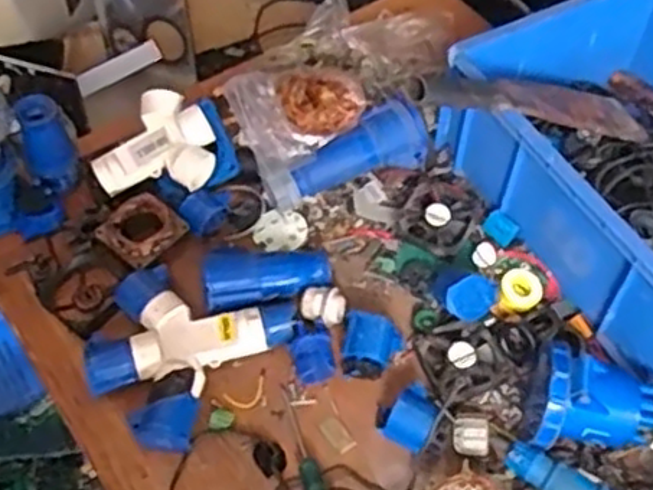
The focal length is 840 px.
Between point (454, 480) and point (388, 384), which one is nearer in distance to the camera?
point (454, 480)

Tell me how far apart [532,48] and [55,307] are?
0.652 meters

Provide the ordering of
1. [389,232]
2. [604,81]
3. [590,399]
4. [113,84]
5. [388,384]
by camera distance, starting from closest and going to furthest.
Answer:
[590,399], [388,384], [389,232], [604,81], [113,84]

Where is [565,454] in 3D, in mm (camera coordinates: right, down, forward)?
(254, 220, 899)

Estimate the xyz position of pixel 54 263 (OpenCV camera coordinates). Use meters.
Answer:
(-0.320, 0.020, 1.010)

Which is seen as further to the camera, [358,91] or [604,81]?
[604,81]

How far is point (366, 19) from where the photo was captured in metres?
1.289

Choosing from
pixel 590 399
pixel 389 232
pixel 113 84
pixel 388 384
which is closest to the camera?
pixel 590 399

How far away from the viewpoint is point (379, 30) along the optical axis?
4.021 feet

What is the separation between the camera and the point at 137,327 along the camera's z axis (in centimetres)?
94.3

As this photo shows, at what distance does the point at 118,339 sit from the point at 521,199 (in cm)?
48.6

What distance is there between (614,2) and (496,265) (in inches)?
14.87

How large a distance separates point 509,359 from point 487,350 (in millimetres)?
25

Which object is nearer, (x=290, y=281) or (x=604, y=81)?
(x=290, y=281)

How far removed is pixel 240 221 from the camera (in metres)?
1.047

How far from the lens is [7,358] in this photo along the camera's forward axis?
144.7 cm

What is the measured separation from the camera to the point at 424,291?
38.73 inches

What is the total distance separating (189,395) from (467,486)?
295 millimetres

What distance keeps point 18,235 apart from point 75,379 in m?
0.225

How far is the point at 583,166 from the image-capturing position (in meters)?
1.034

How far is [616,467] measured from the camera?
0.883 metres

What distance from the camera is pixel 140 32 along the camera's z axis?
1556 millimetres

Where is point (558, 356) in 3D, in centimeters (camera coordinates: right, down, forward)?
(23.0, 10.9, 83.4)
